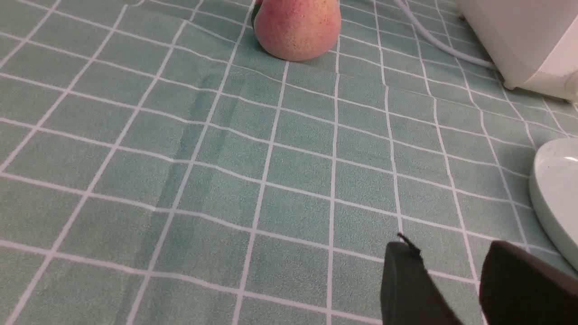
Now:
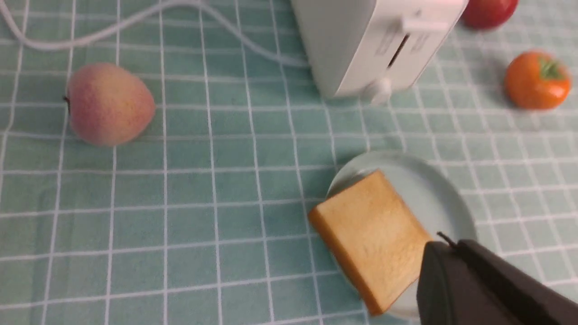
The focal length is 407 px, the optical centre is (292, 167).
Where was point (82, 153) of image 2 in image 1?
[254, 59]
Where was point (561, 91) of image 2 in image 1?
out of view
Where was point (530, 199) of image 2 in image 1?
out of view
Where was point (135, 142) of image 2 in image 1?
[307, 68]
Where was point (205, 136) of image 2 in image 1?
[378, 84]
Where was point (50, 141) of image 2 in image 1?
[225, 42]
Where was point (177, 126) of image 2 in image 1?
[350, 69]
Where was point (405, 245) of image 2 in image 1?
out of view
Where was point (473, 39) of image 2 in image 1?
out of view
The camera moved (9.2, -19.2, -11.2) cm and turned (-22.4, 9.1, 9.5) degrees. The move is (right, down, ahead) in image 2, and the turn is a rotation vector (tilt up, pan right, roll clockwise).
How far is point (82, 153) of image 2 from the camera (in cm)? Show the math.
Same point in image 1: (254, 59)
Lens distortion: small
Without the rotation = (254, 59) rotated by (22.4, -9.1, -9.5) degrees = (133, -133)
Disparity in y = -133 − 153 = -286 px
Pixels from centre = -133 − 167 = -300 px
Depth = (focal length × move down − pixels from centre × move ahead) / disparity = (407 × (-19.2) − (-300) × (-11.2)) / (-286) = (-7814.4 − 3360) / (-286) = -11174.4 / (-286) = 39.1 cm
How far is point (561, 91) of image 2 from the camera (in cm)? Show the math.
Same point in image 1: out of view, so can't triangulate
Depth ≈ 53.2 cm
